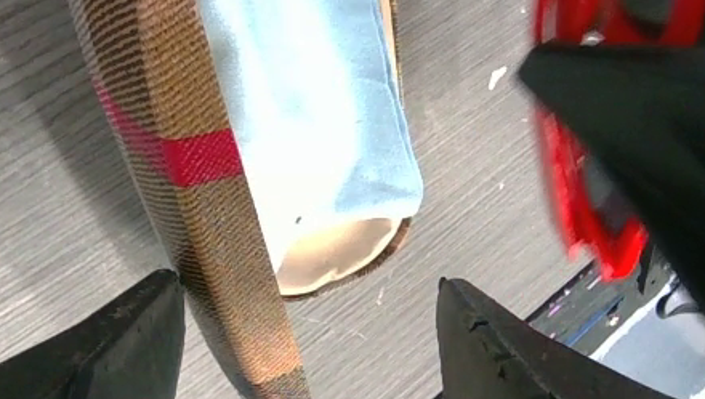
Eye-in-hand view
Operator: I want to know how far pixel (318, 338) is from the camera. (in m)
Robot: Depth: 0.289m.
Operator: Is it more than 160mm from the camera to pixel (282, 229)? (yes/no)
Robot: yes
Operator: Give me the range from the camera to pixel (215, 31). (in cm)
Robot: Around 16.2cm.
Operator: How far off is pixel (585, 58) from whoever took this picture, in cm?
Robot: Its depth is about 16.2cm.
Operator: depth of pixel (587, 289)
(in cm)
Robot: I'd estimate 46.3cm.
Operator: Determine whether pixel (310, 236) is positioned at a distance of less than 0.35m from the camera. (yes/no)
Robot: yes
